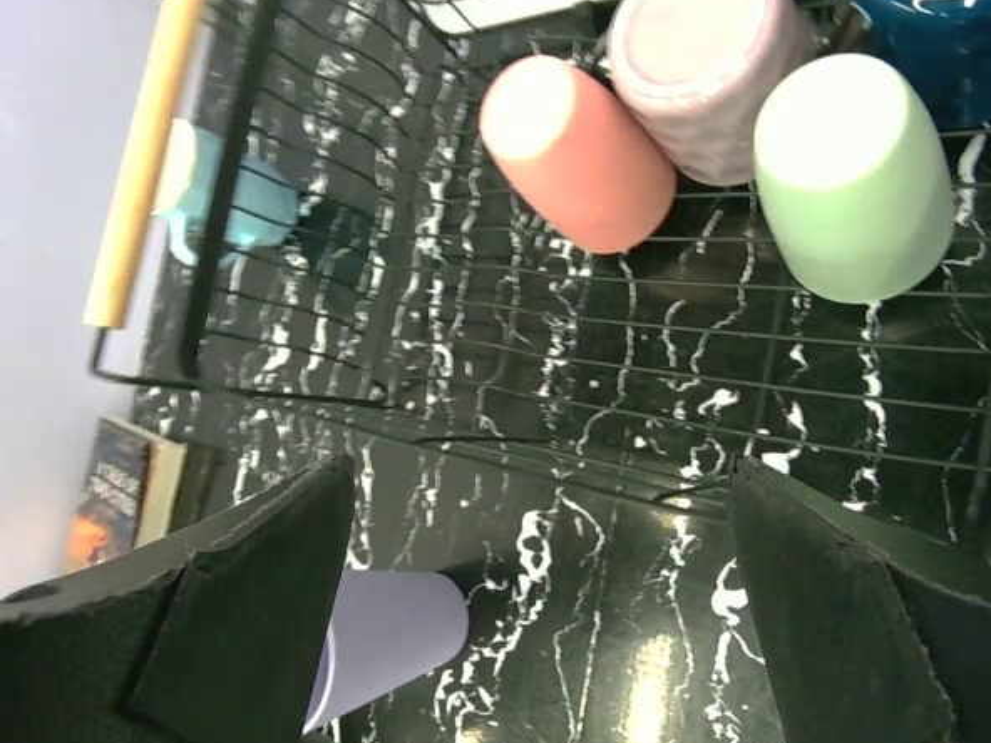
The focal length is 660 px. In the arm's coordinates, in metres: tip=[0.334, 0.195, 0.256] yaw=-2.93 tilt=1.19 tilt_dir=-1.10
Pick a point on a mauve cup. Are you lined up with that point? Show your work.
Mauve cup: at (703, 54)
Going straight down, the gripper lands at: (783, 515)
Offset right in the image ~ 0.012 m, ignoring height (the point only appears left of the landing spot because of the viewpoint)
Offset up in the image ~ 0.194 m
Image right, in the arm's axes = (cos(yaw), sin(yaw)) = (cos(-2.93), sin(-2.93)) = (-0.978, -0.210)
Image up, in the arm's axes = (-sin(yaw), cos(yaw)) = (0.210, -0.978)
Move = offset right * image right + offset up * image up = 0.012 * (-0.978, -0.210) + 0.194 * (0.210, -0.978) = (0.029, -0.192) m
Goal = tip + move = (0.334, 0.195) + (0.029, -0.192) = (0.363, 0.003) m
Distance to move = sqrt(0.029**2 + (-0.192)**2) = 0.194 m
Lined up (within 0.02 m)? 0.194 >= 0.02, so no
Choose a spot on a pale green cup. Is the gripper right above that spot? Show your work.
Pale green cup: at (854, 178)
Going straight down, the gripper lands at: (783, 515)
Offset right in the image ~ 0.065 m
Offset up in the image ~ 0.104 m
Image right, in the arm's axes = (cos(yaw), sin(yaw)) = (cos(-2.93), sin(-2.93)) = (-0.978, -0.210)
Image up, in the arm's axes = (-sin(yaw), cos(yaw)) = (0.210, -0.978)
Move = offset right * image right + offset up * image up = 0.065 * (-0.978, -0.210) + 0.104 * (0.210, -0.978) = (-0.042, -0.115) m
Goal = tip + move = (0.334, 0.195) + (-0.042, -0.115) = (0.292, 0.080) m
Distance to move = sqrt((-0.042)**2 + (-0.115)**2) = 0.122 m
Lined up (within 0.02 m)? 0.122 >= 0.02, so no
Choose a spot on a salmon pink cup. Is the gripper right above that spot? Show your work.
Salmon pink cup: at (578, 154)
Going straight down, the gripper lands at: (783, 515)
Offset right in the image ~ -0.052 m
Offset up in the image ~ 0.165 m
Image right, in the arm's axes = (cos(yaw), sin(yaw)) = (cos(-2.93), sin(-2.93)) = (-0.978, -0.210)
Image up, in the arm's axes = (-sin(yaw), cos(yaw)) = (0.210, -0.978)
Move = offset right * image right + offset up * image up = -0.052 * (-0.978, -0.210) + 0.165 * (0.210, -0.978) = (0.086, -0.150) m
Goal = tip + move = (0.334, 0.195) + (0.086, -0.150) = (0.420, 0.045) m
Distance to move = sqrt(0.086**2 + (-0.150)**2) = 0.173 m
Lined up (within 0.02 m)? 0.173 >= 0.02, so no
